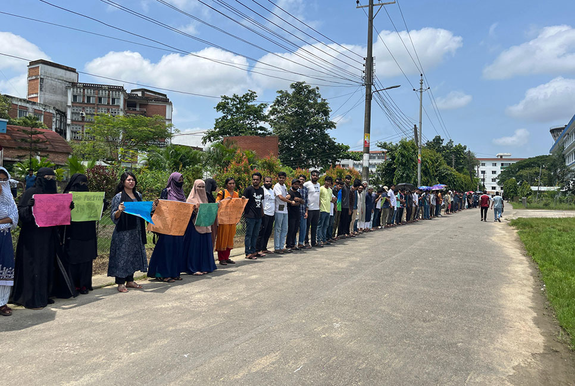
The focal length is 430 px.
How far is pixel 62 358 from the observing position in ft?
12.8

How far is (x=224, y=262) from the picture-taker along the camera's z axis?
29.8 feet

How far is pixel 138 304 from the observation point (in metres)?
5.78

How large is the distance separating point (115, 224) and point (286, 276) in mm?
2983

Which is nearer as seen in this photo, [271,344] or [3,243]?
[271,344]

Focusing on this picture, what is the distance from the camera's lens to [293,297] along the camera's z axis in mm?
6090

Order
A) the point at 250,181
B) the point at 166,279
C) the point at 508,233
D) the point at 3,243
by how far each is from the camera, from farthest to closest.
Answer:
1. the point at 508,233
2. the point at 250,181
3. the point at 166,279
4. the point at 3,243

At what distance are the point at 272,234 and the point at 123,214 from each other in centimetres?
778

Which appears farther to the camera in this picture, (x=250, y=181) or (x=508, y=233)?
(x=508, y=233)

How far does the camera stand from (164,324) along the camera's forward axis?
4.86 meters

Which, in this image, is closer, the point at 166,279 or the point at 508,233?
the point at 166,279

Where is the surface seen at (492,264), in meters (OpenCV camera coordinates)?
(4.57, 1.59, 9.58)

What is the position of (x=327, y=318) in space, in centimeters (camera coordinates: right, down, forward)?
(48, 149, 511)

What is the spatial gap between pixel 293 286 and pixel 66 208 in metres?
3.49

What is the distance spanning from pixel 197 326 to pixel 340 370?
1.85 m

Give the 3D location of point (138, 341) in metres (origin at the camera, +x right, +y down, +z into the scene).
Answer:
(-1.49, 1.49, 4.32)

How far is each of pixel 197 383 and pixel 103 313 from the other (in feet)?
8.23

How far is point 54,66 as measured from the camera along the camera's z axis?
67812mm

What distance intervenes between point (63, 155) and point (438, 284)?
39.1 metres

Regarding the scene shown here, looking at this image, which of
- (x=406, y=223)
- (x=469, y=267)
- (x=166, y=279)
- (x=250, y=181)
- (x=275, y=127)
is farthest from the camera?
(x=275, y=127)

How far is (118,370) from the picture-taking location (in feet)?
11.9

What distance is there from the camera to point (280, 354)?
3.99 m

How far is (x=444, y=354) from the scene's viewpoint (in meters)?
4.13
